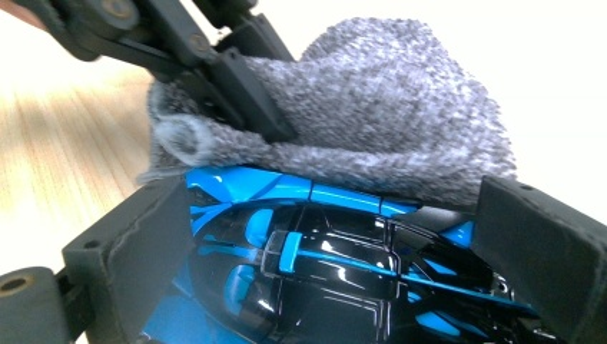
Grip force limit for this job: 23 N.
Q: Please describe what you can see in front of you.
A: A shiny blue and black object that looks like a toy car sits close to me, with a fuzzy speckled grey cloth behind it. A black mechanical gripper or hand reaches in from the upper left and touches the cloth. A pale wood-look surface shows at the left, and dark pads are visible at both lower sides.
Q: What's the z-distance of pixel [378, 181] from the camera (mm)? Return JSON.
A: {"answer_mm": 103}
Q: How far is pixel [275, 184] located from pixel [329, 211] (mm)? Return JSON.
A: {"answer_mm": 21}
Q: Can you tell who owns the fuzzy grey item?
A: No, I can't tell from the photo who owns it.
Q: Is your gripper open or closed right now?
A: My gripper is open, with its two dark pads set well apart.
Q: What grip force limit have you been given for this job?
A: The grip force limit is 23 N.
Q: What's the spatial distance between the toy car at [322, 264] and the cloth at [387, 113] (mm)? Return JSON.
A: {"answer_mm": 56}
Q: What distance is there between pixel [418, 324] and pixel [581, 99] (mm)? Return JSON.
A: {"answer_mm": 169}
